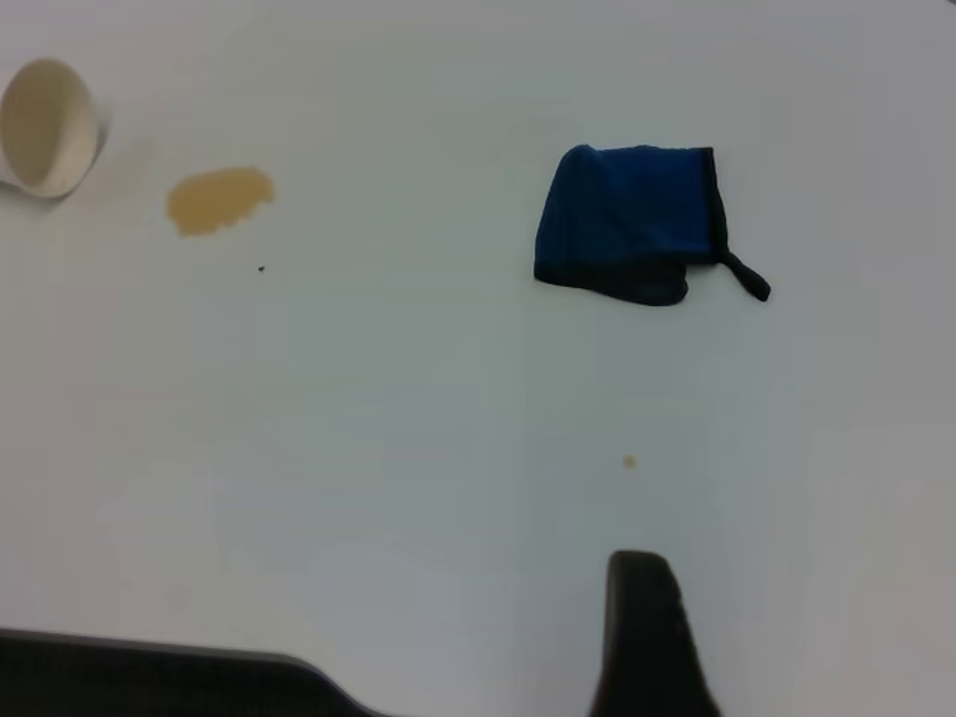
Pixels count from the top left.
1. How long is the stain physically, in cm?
Looks like 7.4 centimeters.
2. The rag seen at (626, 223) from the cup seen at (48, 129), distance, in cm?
Roughly 40.2 centimeters in a straight line.
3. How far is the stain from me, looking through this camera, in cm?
It's roughly 62.5 centimeters from the lens.
